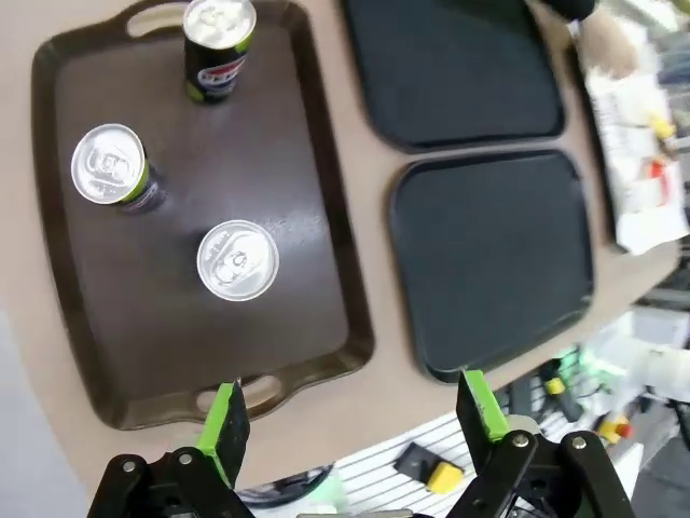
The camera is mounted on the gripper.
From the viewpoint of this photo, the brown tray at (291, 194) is 371 mm away.
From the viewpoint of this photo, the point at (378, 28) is 393 mm away.
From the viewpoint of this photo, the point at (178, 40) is 321 mm away.
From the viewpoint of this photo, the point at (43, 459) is 299 mm away.
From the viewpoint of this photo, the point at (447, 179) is 432 mm away.
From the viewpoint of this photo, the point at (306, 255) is 380 mm away.
